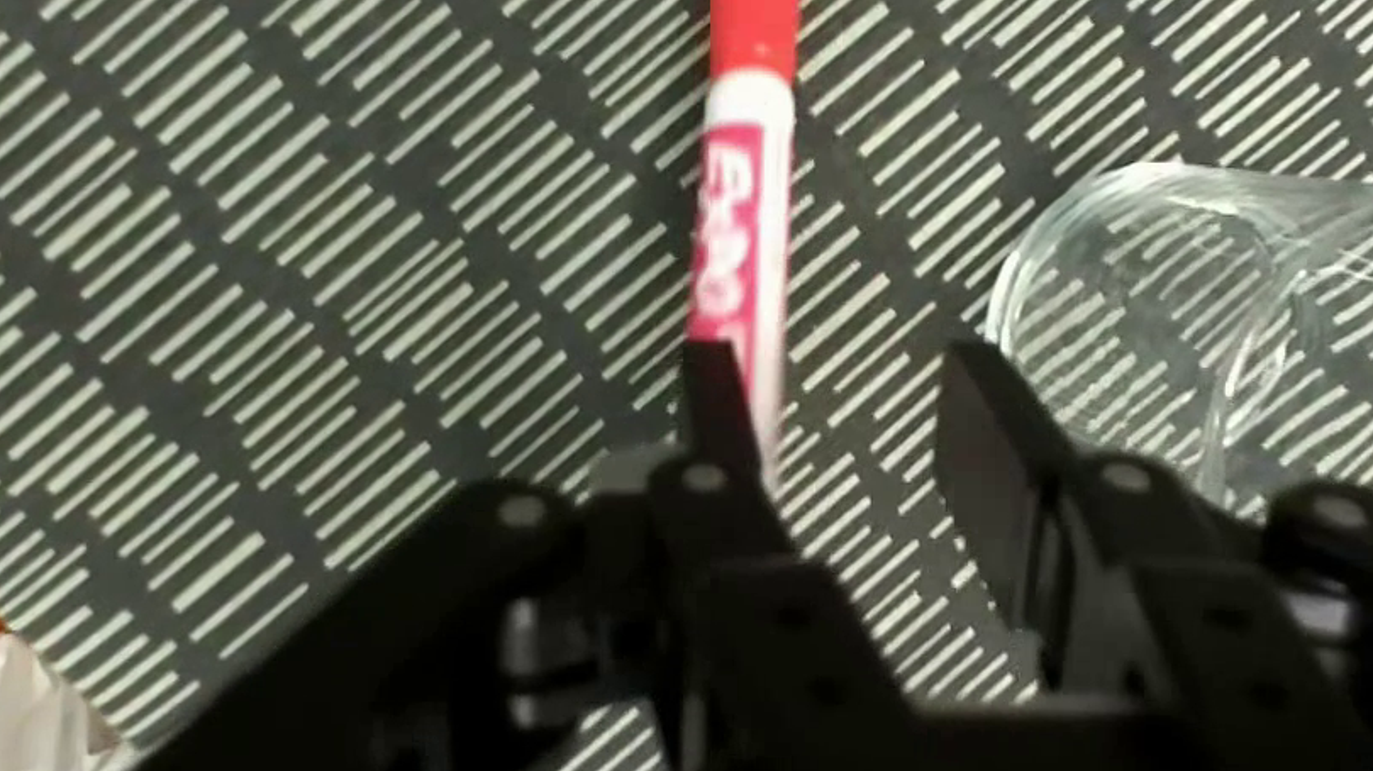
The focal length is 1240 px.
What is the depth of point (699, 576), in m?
0.104
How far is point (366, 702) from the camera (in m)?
0.093
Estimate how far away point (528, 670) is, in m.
0.118
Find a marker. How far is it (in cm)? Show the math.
Pixel: (741, 236)
Opposite edges: (699, 208), (787, 212)
Size in the image = sqrt((787 - 699)**2 + (212 - 208)**2) = 88 px
Real size ~ 1.6 cm
Distance from the camera = focal length * real size / size in the image = 1240 * 1.6 / 88 = 22.5 cm
